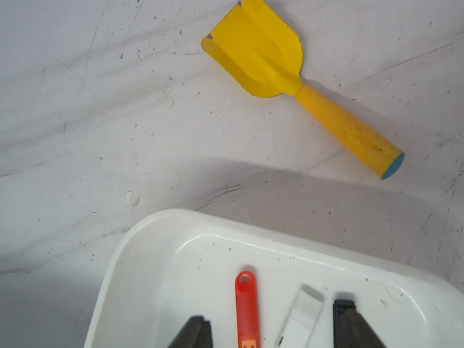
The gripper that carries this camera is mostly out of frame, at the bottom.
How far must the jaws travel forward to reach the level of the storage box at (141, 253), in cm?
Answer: 10.9
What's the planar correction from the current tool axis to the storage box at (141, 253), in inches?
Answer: 4.1 left and 2.7 down
